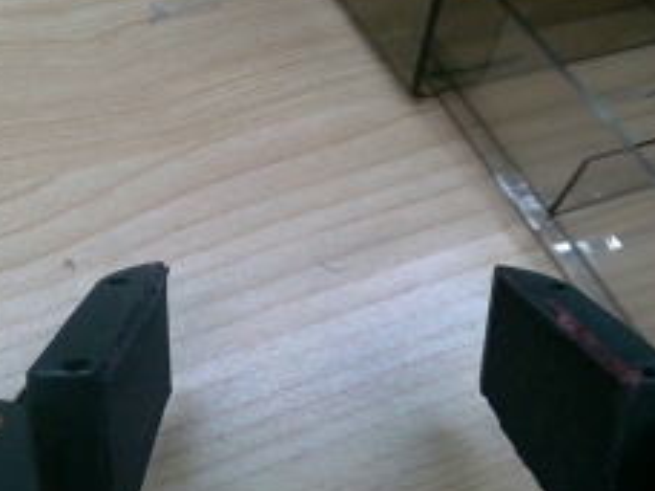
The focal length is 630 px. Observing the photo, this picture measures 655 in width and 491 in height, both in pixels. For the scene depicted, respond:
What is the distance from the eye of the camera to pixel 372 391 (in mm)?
162

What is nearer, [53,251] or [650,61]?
[53,251]

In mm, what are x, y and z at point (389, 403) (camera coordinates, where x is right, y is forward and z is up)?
(16, 161, -41)

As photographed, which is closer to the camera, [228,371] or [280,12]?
[228,371]

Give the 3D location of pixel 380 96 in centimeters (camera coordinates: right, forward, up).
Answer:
(1.8, 22.3, 5.2)

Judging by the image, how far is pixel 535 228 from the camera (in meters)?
0.198

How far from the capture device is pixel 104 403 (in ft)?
0.225

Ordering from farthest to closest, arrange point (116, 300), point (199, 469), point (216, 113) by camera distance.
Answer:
1. point (216, 113)
2. point (199, 469)
3. point (116, 300)

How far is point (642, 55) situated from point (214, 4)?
0.161m

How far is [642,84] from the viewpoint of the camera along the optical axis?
23.8 centimetres

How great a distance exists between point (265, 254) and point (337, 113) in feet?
0.207

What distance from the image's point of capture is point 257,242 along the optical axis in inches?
7.14

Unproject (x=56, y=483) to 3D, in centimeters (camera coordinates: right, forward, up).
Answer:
(-3.1, 6.8, -2.8)

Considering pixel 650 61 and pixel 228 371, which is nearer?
pixel 228 371

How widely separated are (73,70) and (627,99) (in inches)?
7.61

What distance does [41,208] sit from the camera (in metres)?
0.173

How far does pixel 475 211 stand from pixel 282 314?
0.072m

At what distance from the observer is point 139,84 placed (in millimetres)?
210

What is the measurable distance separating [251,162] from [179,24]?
0.070 metres

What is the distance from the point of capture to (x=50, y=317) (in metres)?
0.152

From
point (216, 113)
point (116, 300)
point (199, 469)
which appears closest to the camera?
point (116, 300)

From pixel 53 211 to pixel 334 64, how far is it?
0.113m

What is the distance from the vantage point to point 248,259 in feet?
0.582
